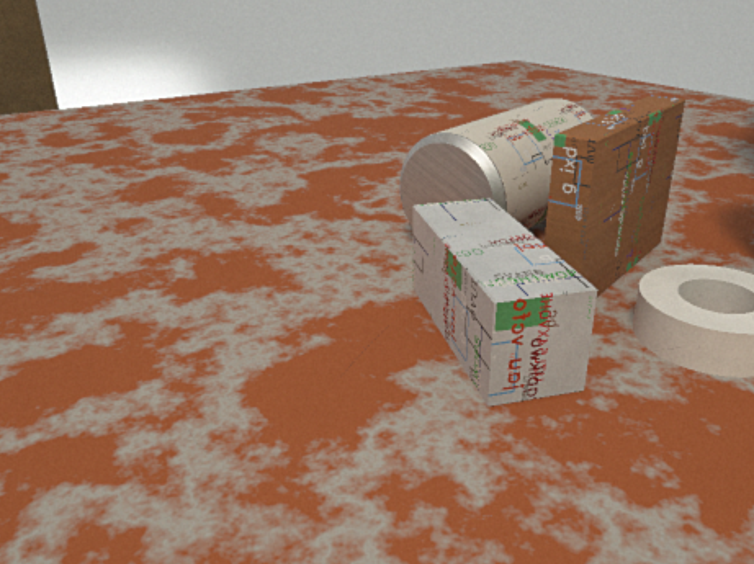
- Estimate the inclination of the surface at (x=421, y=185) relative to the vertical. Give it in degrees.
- approx. 0 deg
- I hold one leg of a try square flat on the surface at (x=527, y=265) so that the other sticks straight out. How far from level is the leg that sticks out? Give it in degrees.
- approx. 90 deg
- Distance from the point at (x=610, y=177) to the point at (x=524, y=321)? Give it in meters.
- approx. 0.096 meters
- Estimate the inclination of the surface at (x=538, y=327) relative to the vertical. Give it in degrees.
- approx. 0 deg
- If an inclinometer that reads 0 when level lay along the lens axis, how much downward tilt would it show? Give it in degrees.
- approx. 26 deg
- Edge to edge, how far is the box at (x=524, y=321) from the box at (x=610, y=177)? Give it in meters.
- approx. 0.013 meters
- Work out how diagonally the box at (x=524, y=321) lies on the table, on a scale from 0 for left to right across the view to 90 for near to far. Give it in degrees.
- approx. 77 deg
